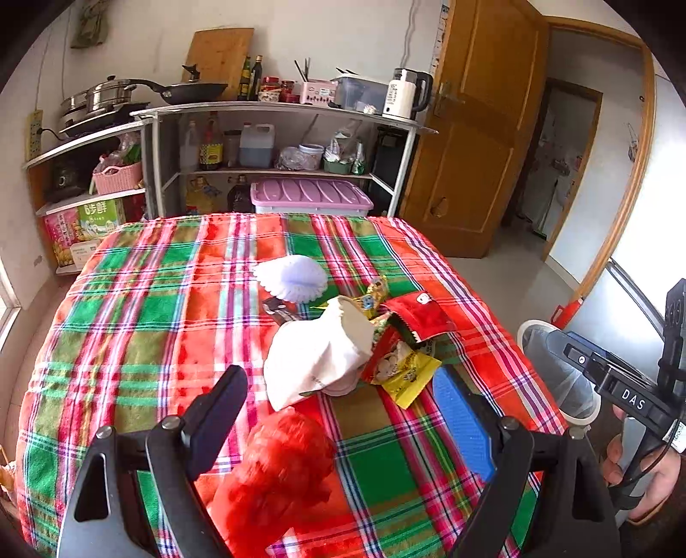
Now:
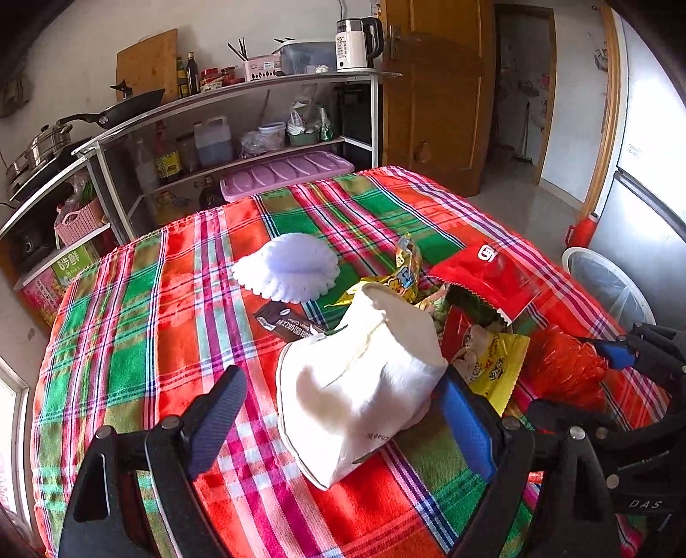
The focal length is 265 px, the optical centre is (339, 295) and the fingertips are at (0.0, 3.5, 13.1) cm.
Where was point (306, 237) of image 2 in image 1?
[311, 260]
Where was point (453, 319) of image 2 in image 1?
[388, 334]
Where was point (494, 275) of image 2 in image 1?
[421, 313]
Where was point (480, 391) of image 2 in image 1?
[395, 385]
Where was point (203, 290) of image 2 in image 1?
[229, 273]
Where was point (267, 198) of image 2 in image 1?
[291, 219]
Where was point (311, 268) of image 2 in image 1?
[308, 282]
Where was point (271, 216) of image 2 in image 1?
[290, 235]
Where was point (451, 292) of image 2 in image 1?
[392, 317]
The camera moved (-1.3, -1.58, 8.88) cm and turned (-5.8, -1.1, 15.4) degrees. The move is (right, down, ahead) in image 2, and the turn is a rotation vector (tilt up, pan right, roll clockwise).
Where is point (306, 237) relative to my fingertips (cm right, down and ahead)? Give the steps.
Same point in image 1: (311, 260)
Lens distortion: small
With the camera's turn undone = (311, 260) rotated by (5.8, 1.1, -15.4) degrees = (304, 241)
Shift in y = 241 - 237 = 4 px, too small to triangulate
Estimated depth ≈ 18.4 cm
Right of the camera = (x - centre x) × depth / focal length = (306 - 339) × 18.4 / 265 = -2.3 cm
Down from the camera = (y - centre y) × depth / focal length = (237 - 295) × 18.4 / 265 = -4.0 cm
Offset = (right, down, depth) - fingertips = (-2.3, -4.0, 18.4) - (0.0, 3.5, 13.1) = (-2.3, -7.5, 5.3) cm
If I closed now, would that point be between the fingertips? no
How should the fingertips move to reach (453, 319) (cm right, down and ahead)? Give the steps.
Same point in image 1: (388, 334)
Lens distortion: too large to triangulate
Estimated depth ≈ 13.8 cm
Right of the camera ≈ 6.4 cm
Down from the camera ≈ 1.4 cm
Offset = (right, down, depth) - fingertips = (6.4, 1.4, 13.8) - (0.0, 3.5, 13.1) = (6.4, -2.1, 0.7) cm
If I closed now, would that point be between the fingertips? no
